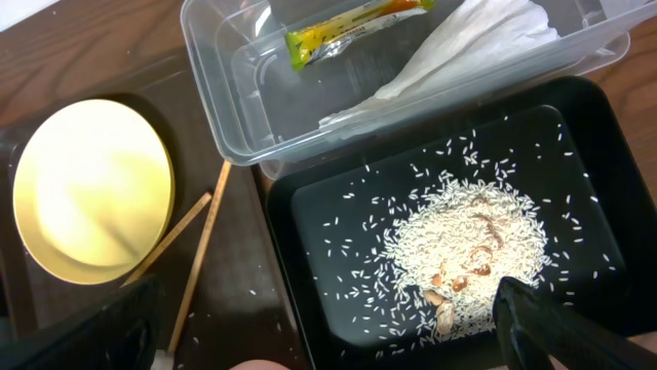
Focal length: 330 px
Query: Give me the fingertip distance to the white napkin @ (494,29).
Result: About 28.3 cm.
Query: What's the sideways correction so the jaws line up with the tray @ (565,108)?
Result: That's 19.7 cm right.
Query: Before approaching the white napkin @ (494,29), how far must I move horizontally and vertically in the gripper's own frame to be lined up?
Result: Move 14.0 cm right and 7.4 cm up.
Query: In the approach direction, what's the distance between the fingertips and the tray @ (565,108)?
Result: I'd say 20.4 cm.
